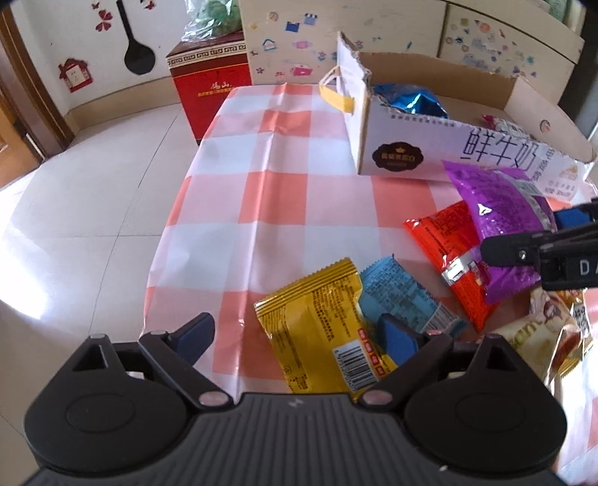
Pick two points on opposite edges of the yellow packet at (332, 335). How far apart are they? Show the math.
Real size: about 4.8 cm
Endpoints: (278, 360), (364, 321)
Size in the image = sqrt((364 - 278)^2 + (360 - 321)^2) = 94 px
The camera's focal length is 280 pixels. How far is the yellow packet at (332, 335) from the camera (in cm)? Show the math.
Depth = focal length * real size / size in the image = 280 * 4.8 / 94 = 14.3 cm
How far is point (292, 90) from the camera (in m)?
0.34
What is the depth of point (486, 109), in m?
0.30
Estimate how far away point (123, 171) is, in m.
0.69
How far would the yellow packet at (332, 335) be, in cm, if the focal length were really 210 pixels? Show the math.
Depth = focal length * real size / size in the image = 210 * 4.8 / 94 = 10.7 cm
